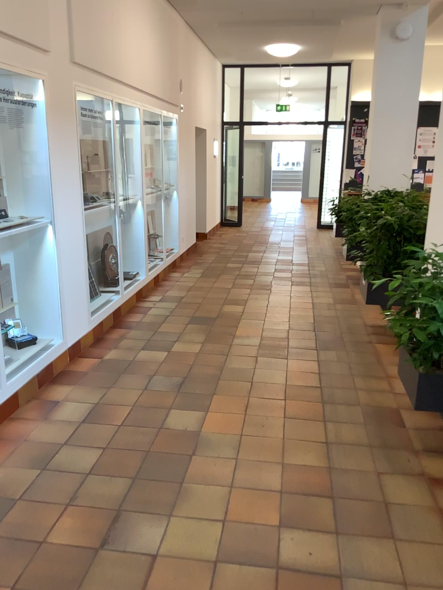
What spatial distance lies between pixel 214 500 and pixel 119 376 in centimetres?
159

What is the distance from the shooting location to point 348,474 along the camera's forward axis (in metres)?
2.67

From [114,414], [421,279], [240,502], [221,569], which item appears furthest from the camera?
[114,414]

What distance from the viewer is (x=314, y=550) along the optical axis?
2162 mm

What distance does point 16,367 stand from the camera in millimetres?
3536

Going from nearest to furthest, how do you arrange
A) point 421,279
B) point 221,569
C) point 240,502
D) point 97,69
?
1. point 221,569
2. point 240,502
3. point 421,279
4. point 97,69

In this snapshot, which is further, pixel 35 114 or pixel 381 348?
pixel 381 348

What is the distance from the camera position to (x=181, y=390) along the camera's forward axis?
3.62m

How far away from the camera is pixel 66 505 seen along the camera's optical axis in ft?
7.97

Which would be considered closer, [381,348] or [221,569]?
[221,569]

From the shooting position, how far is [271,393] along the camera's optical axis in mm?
3581

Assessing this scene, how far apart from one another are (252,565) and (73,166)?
3.05 meters

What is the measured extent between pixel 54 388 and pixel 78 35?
2.71 meters

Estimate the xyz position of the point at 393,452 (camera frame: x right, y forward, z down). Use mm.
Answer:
(973, 2869, 895)

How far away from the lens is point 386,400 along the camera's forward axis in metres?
3.47

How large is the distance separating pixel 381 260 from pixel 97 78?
2941 millimetres

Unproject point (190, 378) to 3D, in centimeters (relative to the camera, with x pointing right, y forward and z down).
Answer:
(-23, 381, 63)

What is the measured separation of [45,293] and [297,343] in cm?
217

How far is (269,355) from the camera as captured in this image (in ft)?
13.9

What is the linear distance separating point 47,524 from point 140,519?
42 cm

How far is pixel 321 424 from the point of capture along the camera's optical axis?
10.4 feet

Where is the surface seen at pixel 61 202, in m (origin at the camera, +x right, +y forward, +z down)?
(-1.21, 3.84, -0.70)
